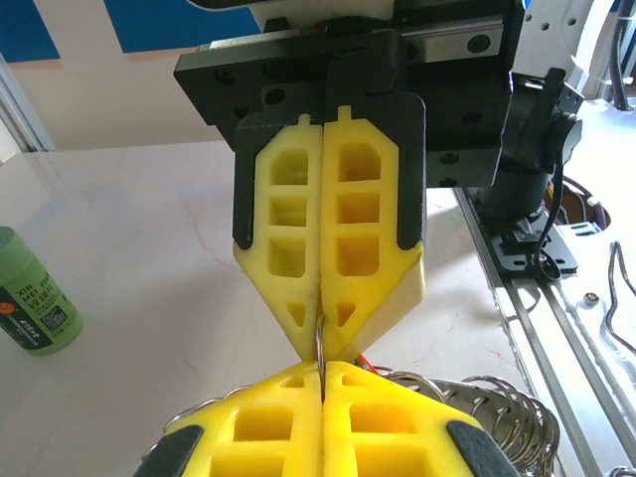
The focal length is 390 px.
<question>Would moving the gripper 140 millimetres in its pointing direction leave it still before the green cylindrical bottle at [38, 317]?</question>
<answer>Yes</answer>
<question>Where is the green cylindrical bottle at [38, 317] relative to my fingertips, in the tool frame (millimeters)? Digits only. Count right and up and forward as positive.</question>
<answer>(-231, -123, 185)</answer>
